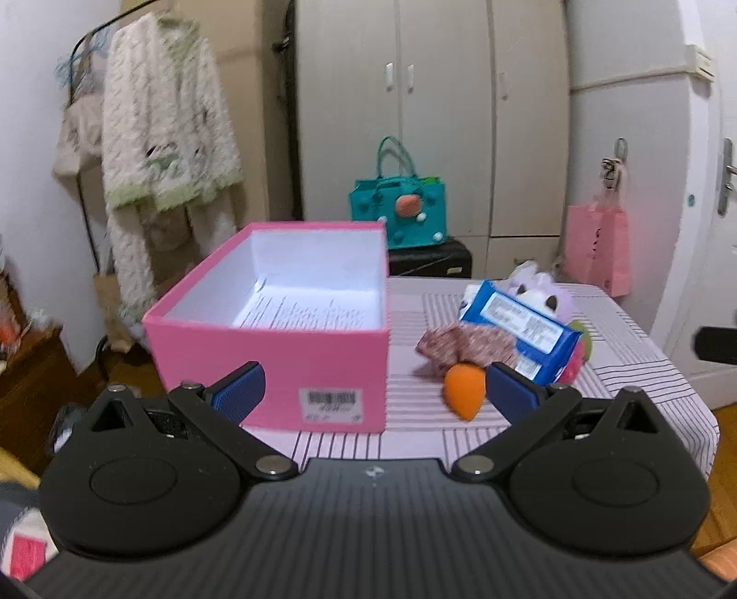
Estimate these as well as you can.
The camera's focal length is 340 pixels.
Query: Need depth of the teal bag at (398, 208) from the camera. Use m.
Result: It's about 1.002 m away.
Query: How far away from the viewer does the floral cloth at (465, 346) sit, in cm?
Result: Depth: 29.3 cm.
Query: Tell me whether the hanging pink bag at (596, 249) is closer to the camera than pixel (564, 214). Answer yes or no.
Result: Yes
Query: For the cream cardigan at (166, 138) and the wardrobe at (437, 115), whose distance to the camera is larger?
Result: The wardrobe is further away.
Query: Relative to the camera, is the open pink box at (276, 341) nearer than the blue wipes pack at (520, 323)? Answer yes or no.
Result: Yes
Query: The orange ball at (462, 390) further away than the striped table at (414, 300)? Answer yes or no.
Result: No
